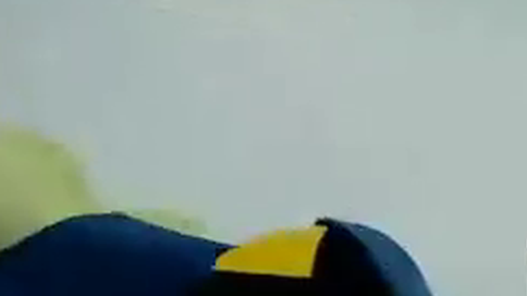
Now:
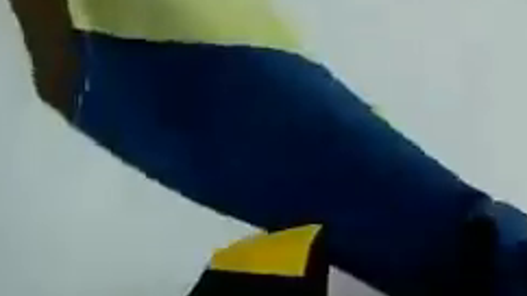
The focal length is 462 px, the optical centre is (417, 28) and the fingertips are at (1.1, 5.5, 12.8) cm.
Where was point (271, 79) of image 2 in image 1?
[92, 239]
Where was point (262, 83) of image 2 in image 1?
[86, 246]
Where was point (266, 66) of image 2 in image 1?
[82, 231]
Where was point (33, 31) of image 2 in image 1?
out of view
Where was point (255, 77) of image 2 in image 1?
[79, 244]
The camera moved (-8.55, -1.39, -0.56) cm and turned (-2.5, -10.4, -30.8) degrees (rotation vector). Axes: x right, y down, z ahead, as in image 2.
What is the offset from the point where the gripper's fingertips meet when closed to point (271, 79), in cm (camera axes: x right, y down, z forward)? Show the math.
Match in image 1: (92, 239)
Lens distortion: too large to triangulate
Depth by eye ≈ 17.4 cm
Right of the camera ≈ -5.7 cm
Down from the camera ≈ 2.0 cm
From the fingertips = (right, down, depth) - fingertips = (-5.7, 2.0, 17.4) - (1.1, 5.5, 12.8) = (-6.8, -3.5, 4.6) cm
Between the fingers? no
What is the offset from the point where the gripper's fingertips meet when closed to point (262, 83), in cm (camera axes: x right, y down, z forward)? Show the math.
Match in image 1: (86, 246)
Lens distortion: too large to triangulate
Depth by eye ≈ 17.3 cm
Right of the camera ≈ -6.1 cm
Down from the camera ≈ 2.2 cm
From the fingertips = (right, down, depth) - fingertips = (-6.1, 2.2, 17.3) - (1.1, 5.5, 12.8) = (-7.2, -3.3, 4.5) cm
Between the fingers? no
